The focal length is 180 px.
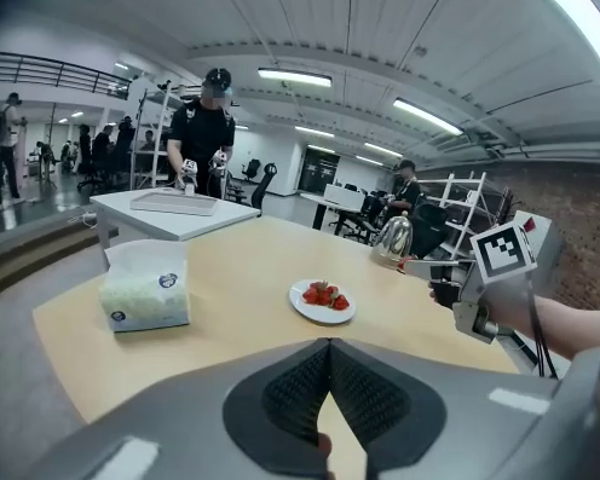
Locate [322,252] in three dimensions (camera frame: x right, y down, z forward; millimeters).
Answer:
(86, 46, 695)

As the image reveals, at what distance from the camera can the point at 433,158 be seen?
403.7 cm

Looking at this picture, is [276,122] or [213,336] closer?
[213,336]

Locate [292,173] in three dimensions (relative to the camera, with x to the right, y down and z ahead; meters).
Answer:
(-0.250, -1.924, 5.161)

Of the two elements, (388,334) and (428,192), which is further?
(428,192)

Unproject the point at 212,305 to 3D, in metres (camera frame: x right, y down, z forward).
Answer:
(-0.166, 0.119, 0.318)

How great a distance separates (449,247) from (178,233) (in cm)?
385.1

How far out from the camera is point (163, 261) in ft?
0.816

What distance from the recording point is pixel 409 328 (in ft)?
1.139

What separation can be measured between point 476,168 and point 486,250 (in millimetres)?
4397

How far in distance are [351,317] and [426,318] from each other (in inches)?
9.37

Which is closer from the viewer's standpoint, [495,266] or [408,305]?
[495,266]

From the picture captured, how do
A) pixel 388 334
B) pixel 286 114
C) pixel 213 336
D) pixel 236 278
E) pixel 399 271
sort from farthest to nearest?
1. pixel 286 114
2. pixel 399 271
3. pixel 236 278
4. pixel 388 334
5. pixel 213 336

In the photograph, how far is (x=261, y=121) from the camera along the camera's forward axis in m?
4.977

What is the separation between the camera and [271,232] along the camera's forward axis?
30.54 inches

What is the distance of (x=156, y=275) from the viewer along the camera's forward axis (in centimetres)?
23.2

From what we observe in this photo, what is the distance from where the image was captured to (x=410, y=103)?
200.2cm

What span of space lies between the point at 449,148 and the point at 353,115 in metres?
2.186

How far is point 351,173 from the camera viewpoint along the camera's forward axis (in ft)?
15.521

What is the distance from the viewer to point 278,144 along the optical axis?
16.531 feet

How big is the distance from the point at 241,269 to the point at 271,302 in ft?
0.470

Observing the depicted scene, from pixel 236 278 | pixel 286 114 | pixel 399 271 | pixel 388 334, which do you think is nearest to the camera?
pixel 388 334

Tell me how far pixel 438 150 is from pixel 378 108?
1.714 meters
